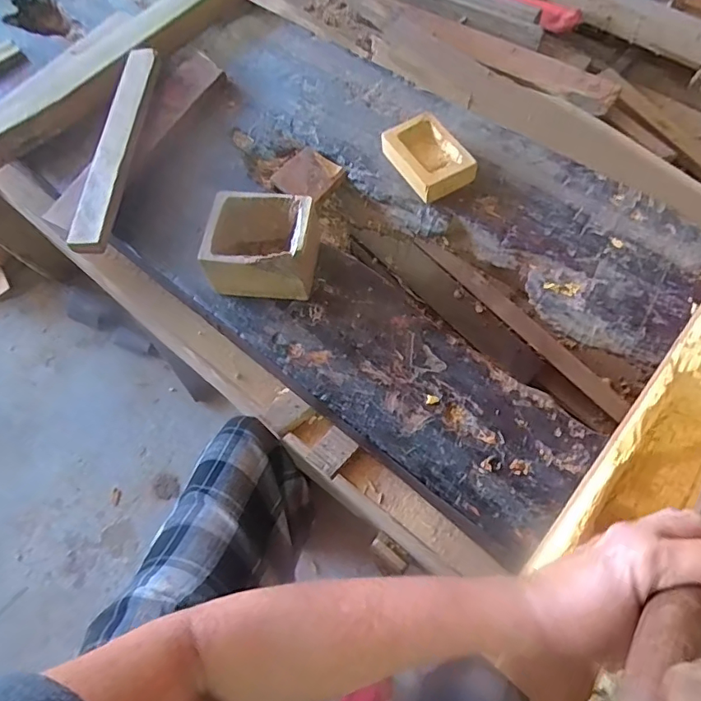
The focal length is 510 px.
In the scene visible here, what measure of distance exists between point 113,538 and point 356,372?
89.8 centimetres

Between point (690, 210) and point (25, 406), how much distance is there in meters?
1.438

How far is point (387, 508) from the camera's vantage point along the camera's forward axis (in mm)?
489

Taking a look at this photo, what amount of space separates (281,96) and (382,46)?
0.479 metres

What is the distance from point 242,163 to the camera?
0.600 metres

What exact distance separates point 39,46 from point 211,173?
0.389 metres

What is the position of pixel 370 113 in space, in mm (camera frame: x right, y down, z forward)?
(25, -292, 624)

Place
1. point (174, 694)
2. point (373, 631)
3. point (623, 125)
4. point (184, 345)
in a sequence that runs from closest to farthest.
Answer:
point (174, 694) < point (373, 631) < point (184, 345) < point (623, 125)

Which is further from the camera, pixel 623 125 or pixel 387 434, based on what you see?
pixel 623 125

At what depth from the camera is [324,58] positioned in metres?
0.667

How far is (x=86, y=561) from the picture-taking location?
108.3cm

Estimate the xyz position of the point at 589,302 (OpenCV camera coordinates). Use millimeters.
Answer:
(234, -47, 497)

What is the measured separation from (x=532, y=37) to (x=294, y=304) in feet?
2.850

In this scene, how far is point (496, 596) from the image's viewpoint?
0.315 meters

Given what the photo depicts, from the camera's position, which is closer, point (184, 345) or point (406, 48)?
point (184, 345)

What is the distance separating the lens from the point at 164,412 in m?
1.194

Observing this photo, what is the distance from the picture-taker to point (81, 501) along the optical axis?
1.121 m

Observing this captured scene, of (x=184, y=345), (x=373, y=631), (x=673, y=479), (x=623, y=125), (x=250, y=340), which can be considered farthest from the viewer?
(x=623, y=125)

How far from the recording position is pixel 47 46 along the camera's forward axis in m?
0.731

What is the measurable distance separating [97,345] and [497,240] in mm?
1115

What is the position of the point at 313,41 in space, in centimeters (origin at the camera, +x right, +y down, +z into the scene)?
(-5.0, -41.8, 68.7)

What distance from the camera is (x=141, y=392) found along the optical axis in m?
1.231

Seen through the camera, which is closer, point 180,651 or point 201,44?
point 180,651
